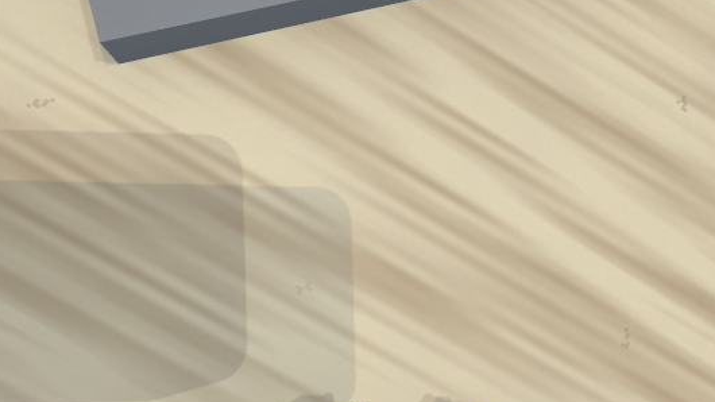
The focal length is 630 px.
The scene depth at the spot at [480, 224] is 122 mm.
The scene depth at the spot at [599, 254] is 124 mm.
The scene depth at the spot at [78, 37] is 117 mm.
The scene depth at the spot at [300, 220] is 118 mm.
The scene depth at the spot at [274, 78] is 120 mm.
The scene depth at the spot at [412, 109] is 122 mm.
Along the camera's viewing axis, the spot at [525, 211] is 123 mm out.
